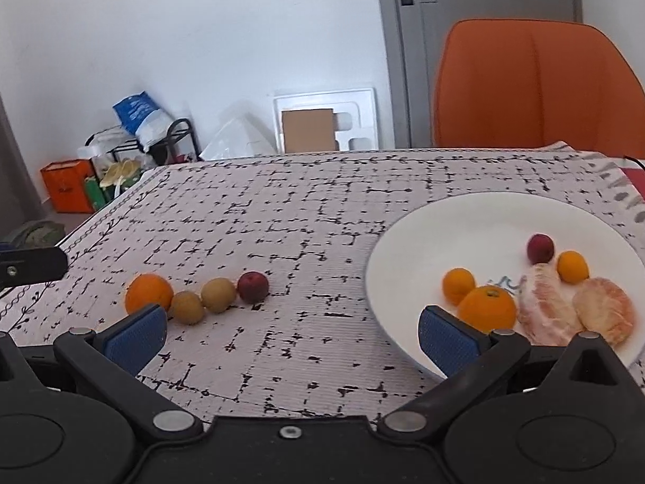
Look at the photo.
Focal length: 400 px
### If the brown fruit at pixel 219,294 started tipping sideways toward the orange at pixel 489,308, which side of the brown fruit at pixel 219,294, left or right as the camera sees it, would need a brace?
right

### Scanning the image from right to left, is the red fruit at pixel 251,287 passed before the orange at pixel 489,308?
no

